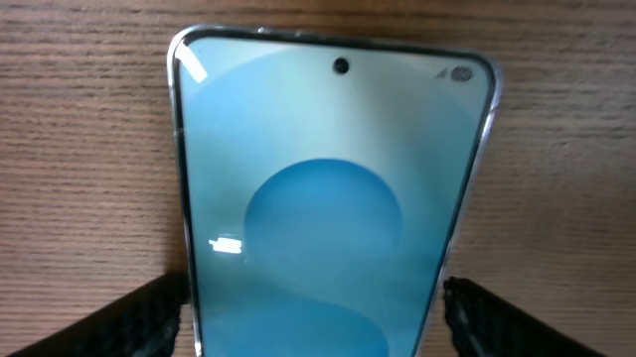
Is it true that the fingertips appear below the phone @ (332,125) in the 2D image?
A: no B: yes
B: yes
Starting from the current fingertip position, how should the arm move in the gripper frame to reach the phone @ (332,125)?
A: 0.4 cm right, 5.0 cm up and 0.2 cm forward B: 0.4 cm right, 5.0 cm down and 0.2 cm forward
A: 0.4 cm right, 5.0 cm up and 0.2 cm forward
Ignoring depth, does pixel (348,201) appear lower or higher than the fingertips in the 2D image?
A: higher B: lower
A: higher
